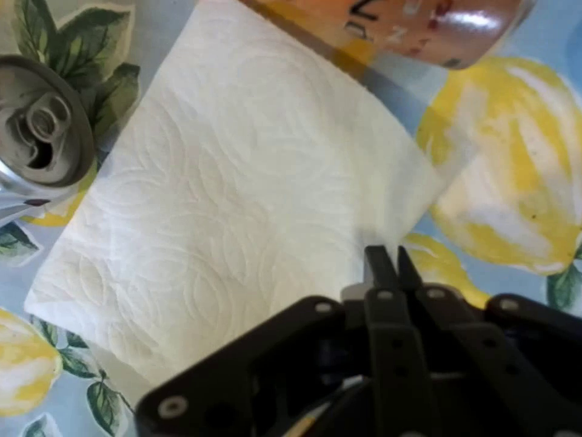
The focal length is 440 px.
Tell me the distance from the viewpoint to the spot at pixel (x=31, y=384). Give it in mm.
I'd say 253mm.
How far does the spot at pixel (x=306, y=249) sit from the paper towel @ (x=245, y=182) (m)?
Roughly 0.039m.
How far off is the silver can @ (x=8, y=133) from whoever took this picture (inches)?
The silver can @ (x=8, y=133) sits about 6.8in away.
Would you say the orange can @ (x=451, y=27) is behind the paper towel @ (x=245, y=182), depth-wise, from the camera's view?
no
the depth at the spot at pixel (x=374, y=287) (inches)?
Estimated at 5.1in.
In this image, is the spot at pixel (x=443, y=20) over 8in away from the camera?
no
